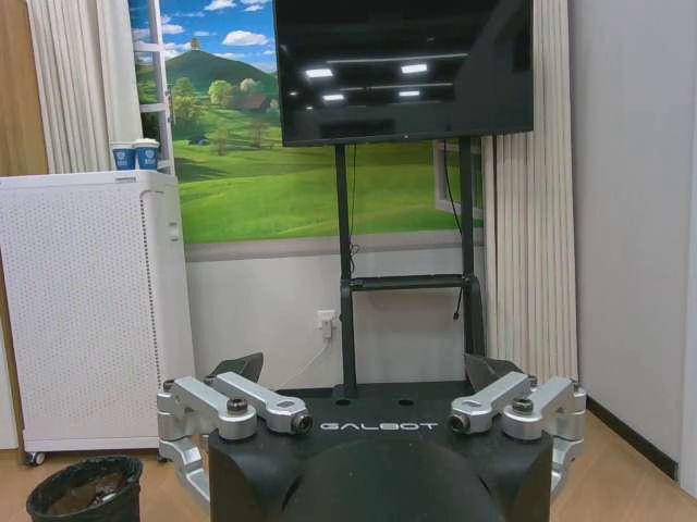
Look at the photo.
Depth of the surface at (117, 282) from the viewer? Measure in feet. Answer in a sentence.

From where the picture was taken, the surface at (117, 282) is about 4.9 feet away.

Can you see whether the surface at (75, 197) or the surface at (379, 170) is farther from the camera? Answer in a sentence.

Of the surface at (75, 197) and the surface at (379, 170), the more distant from the viewpoint is the surface at (379, 170).

The surface at (379, 170) from the surface at (117, 282), distance? Measure in feet. Answer in a sentence.

The actual distance between the surface at (379, 170) and the surface at (117, 282) is close to 3.8 feet.

distance from the surface at (553, 204) to the surface at (75, 197)? Measure in feet. Answer in a sentence.

The distance from the surface at (553, 204) to the surface at (75, 197) is 6.0 feet.

Check whether the distance from the camera to the surface at (425, 389) is below 10 feet.

Yes.

How much is the distance from the surface at (524, 214) to the surface at (113, 56)? Measure in feet. Answer in a sentence.

The direct distance between the surface at (524, 214) and the surface at (113, 56) works out to 6.0 feet.

So how far away from us is the surface at (553, 204) in this picture? Measure in feet. Answer in a sentence.

Relative to the camera, the surface at (553, 204) sits at a depth of 5.8 feet.

